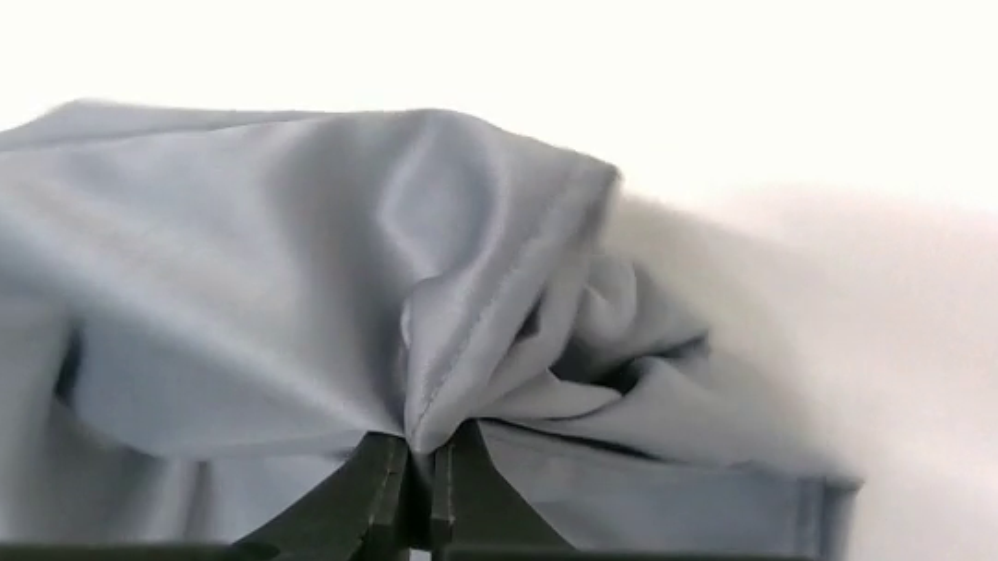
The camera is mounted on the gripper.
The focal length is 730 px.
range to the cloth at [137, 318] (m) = 0.164
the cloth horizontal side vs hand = left
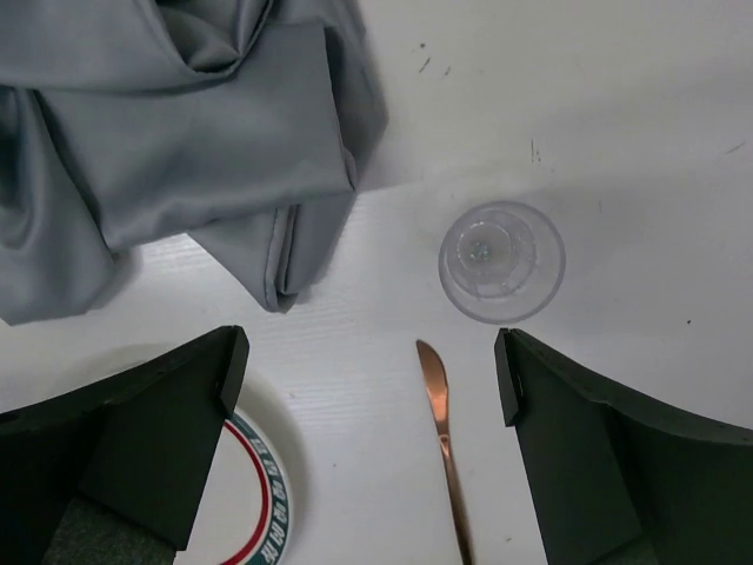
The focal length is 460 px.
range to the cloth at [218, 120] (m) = 0.264
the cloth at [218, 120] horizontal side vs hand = left
